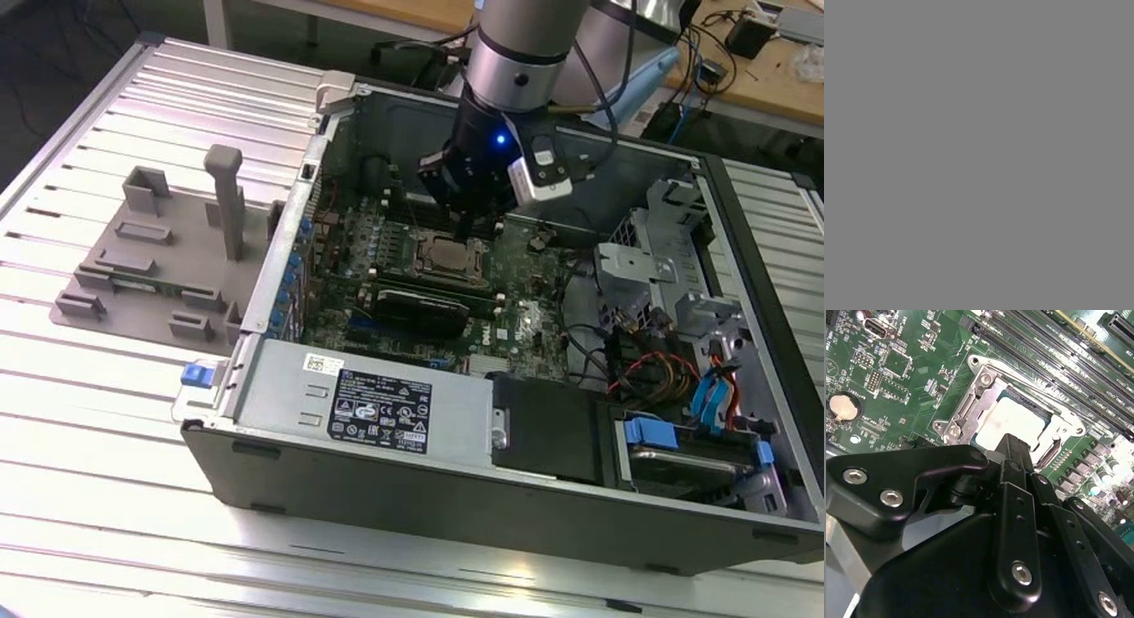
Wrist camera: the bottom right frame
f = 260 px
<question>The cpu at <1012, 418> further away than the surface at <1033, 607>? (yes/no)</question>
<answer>yes</answer>
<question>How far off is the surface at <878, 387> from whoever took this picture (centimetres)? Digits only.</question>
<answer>18.9</answer>
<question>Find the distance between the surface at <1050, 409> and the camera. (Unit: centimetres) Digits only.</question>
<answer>18.4</answer>
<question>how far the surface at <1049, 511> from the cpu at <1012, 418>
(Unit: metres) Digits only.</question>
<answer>0.099</answer>
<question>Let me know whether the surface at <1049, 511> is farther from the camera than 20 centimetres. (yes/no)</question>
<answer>no</answer>
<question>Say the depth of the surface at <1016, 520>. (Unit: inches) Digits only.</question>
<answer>3.3</answer>
